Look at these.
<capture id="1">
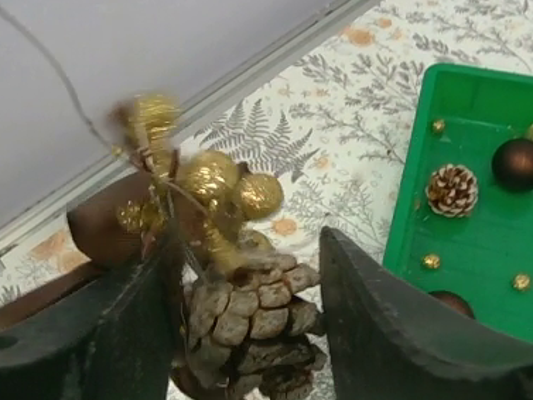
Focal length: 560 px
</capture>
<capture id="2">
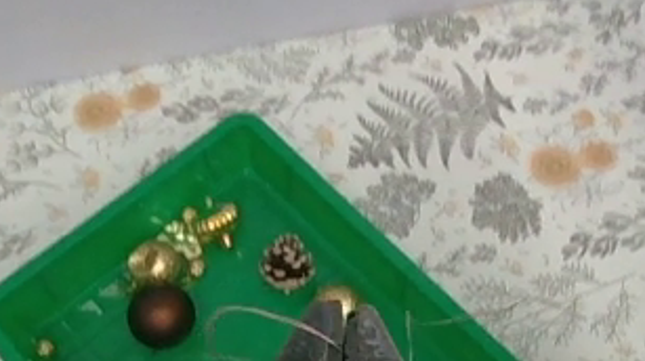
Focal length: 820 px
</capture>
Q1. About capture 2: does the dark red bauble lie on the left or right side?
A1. left

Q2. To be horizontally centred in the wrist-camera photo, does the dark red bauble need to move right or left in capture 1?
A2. left

